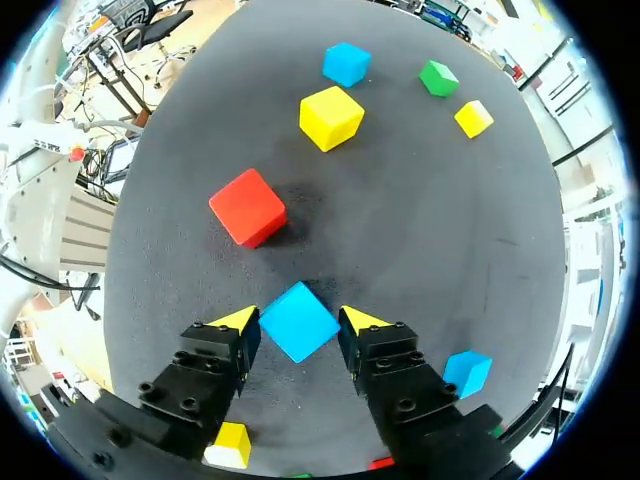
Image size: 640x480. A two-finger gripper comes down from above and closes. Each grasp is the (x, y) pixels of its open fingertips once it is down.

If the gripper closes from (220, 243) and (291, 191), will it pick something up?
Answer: Yes

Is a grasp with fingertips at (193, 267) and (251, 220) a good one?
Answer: No

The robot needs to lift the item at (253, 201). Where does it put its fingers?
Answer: [[220, 243], [288, 189]]

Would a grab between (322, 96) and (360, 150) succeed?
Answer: Yes

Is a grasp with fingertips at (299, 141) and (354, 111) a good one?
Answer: Yes

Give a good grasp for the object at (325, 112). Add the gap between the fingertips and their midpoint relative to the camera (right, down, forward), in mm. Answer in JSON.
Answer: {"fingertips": [[305, 92], [360, 165]], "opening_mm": 76, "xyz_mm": [17, -77, 136]}

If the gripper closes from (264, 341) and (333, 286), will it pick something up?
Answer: Yes

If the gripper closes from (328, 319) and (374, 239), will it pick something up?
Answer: No

